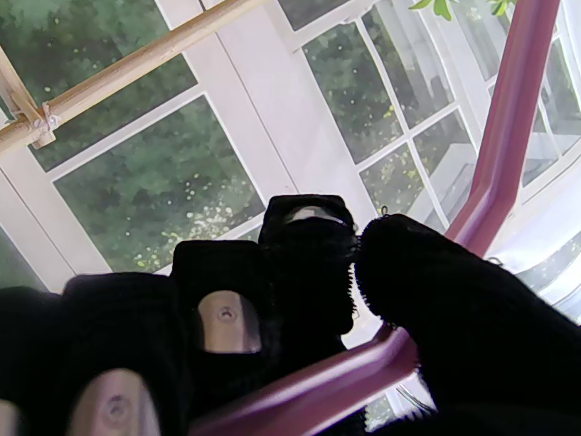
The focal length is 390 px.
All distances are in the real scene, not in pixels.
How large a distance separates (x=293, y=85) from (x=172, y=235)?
0.26 m

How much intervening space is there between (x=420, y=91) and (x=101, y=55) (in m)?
0.44

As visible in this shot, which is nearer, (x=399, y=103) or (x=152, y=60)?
(x=152, y=60)

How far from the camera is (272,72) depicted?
514 millimetres

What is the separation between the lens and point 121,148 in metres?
0.46

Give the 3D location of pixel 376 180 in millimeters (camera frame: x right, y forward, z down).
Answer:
(122, 609, -56)

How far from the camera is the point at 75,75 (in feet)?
1.37

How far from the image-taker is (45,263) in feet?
1.51

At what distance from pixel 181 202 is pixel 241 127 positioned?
128mm

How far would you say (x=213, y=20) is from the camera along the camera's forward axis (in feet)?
0.88

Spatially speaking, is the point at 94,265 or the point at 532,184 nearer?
the point at 94,265

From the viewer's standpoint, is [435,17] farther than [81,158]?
Yes

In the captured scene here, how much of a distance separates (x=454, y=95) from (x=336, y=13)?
0.22 metres

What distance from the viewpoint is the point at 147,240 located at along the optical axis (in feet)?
1.64

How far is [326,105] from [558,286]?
526 millimetres

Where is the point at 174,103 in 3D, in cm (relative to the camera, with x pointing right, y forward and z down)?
(-14.7, 47.3, -14.5)

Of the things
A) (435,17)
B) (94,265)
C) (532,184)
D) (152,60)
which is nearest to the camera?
(152,60)

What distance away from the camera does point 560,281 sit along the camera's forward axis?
29.57 inches

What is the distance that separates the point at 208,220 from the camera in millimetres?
524

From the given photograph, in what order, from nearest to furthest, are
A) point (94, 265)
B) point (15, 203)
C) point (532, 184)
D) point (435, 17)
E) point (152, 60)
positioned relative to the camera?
point (152, 60) < point (15, 203) < point (94, 265) < point (435, 17) < point (532, 184)

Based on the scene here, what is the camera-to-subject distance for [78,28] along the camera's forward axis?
1.335ft

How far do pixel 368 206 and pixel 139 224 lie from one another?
1.103 ft

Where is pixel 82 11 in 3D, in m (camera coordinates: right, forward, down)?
(-0.235, 0.405, -0.237)
